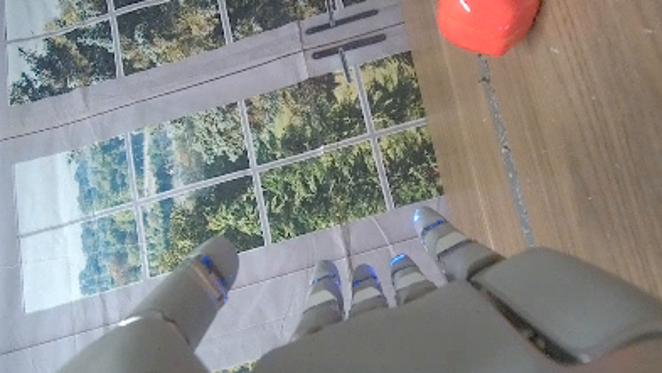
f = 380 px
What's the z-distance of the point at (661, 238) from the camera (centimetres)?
Roughly 16.1 cm.
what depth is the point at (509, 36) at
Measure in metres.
Roughly 0.229 m.
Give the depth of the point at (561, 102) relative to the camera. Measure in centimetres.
Roughly 22.3 cm.
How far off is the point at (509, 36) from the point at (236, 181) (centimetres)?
Roughly 46.8 cm.
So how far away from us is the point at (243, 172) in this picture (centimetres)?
Roughly 61.6 cm.
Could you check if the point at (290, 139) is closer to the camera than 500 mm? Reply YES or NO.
NO.
